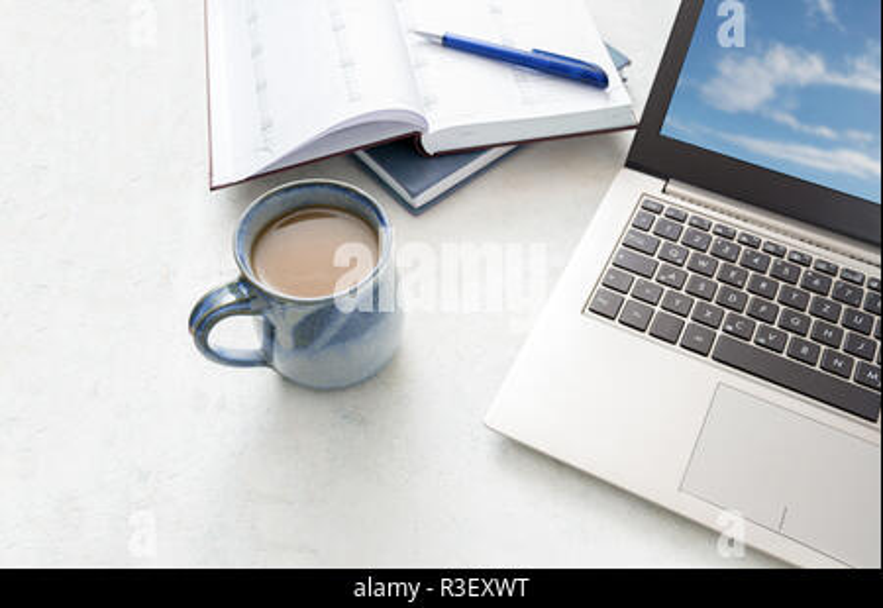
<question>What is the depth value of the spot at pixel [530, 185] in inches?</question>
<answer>Close to 31.6 inches.</answer>
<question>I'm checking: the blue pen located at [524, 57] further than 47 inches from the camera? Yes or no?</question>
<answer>No</answer>
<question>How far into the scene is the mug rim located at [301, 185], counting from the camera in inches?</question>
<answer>The camera is 25.9 inches from the mug rim located at [301, 185].</answer>
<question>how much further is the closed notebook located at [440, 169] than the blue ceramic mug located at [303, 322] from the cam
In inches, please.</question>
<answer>Just about 5.7 inches.</answer>
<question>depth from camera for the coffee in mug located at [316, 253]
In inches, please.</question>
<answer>Estimated at 26.1 inches.</answer>
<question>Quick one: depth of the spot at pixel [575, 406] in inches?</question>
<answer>I'd estimate 27.1 inches.</answer>
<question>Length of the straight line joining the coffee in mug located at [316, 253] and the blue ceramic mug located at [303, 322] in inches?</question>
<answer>Around 2.0 inches, point to point.</answer>
